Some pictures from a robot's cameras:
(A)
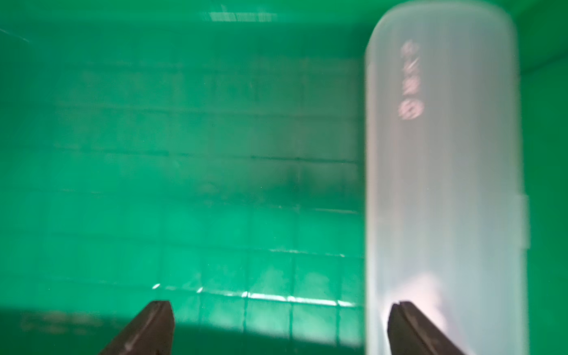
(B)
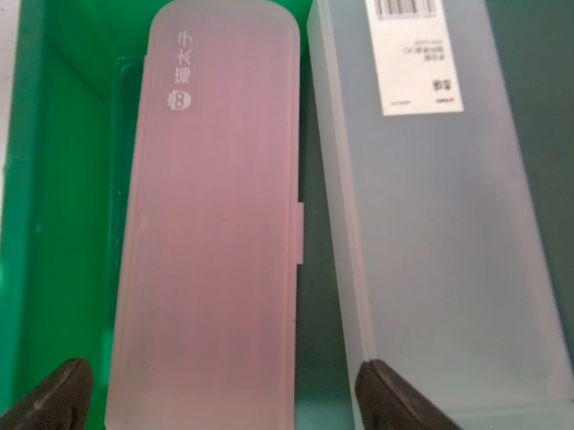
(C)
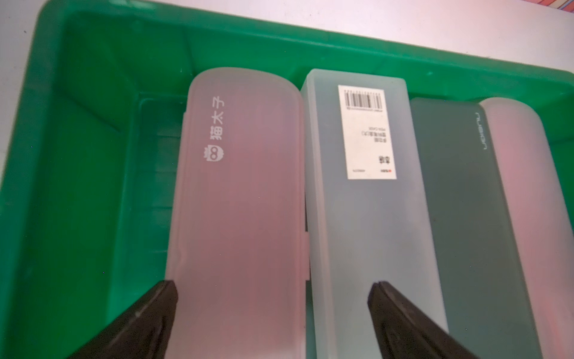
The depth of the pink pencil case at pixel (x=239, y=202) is 4.2 inches.
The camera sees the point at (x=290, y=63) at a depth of 5.3 inches.
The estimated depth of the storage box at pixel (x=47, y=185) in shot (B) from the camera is 3.9 inches.
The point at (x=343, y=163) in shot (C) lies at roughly 4.8 inches from the camera.
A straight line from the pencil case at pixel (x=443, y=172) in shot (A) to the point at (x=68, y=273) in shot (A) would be 9.2 inches long.
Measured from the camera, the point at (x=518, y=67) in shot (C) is 6.0 inches away.
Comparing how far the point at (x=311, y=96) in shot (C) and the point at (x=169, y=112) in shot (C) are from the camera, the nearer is the point at (x=311, y=96) in shot (C).
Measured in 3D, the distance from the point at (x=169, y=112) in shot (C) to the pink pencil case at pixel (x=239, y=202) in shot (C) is 3.8 inches.
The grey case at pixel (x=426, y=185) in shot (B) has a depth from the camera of 5.0 inches.
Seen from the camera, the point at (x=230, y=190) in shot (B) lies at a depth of 4.8 inches.
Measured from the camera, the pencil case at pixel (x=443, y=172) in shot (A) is 5.7 inches away.
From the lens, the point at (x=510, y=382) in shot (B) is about 4.6 inches away.
